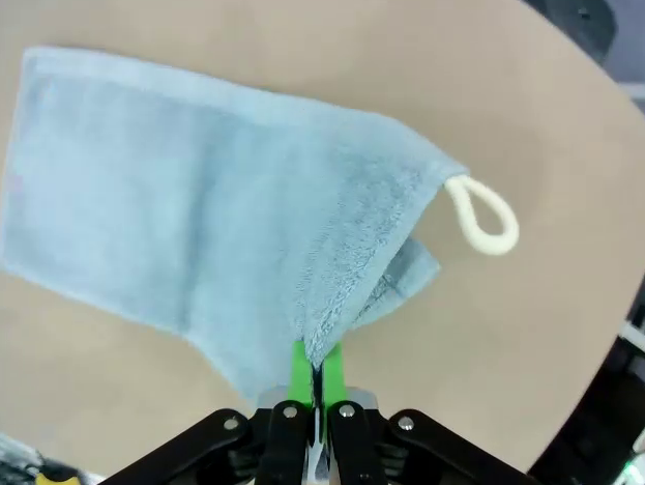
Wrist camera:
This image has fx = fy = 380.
> Is the light blue-grey towel located at (187,191) out past 200mm from the camera?
Yep
> How far off is the spot at (485,210) from whoever took this picture? Tell me briefly.
I'd say 283mm.
> Can you tell how far the spot at (61,148) is from the camera? Tell me briefly.
Estimated at 218mm.
> Roughly how far is the spot at (200,201) from the light blue-grey towel located at (187,191) in the actual scene? Tell me briefly.
Roughly 11mm.
> How far does the spot at (84,466) lie from the point of view of this shot? Tell me briefly.
It's 307mm away.
> How far from the camera would you say the spot at (496,30) is? Tell me briefly.
Estimated at 242mm.
